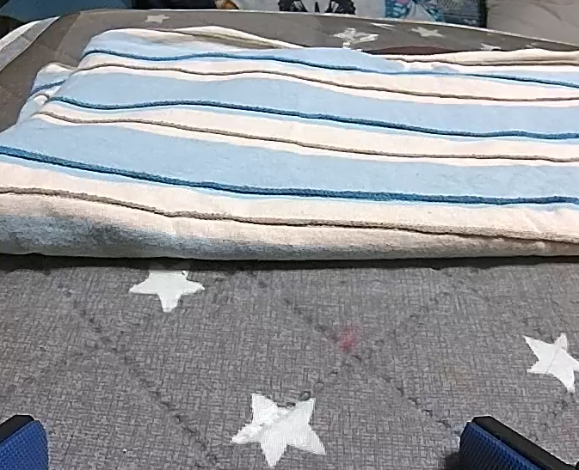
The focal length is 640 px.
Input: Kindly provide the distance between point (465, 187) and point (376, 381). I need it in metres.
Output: roughly 0.094 m
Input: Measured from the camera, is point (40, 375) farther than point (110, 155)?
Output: nope
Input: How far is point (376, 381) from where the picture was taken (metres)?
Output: roughly 0.176 m
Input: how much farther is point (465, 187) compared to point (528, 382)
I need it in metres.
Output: roughly 0.059 m
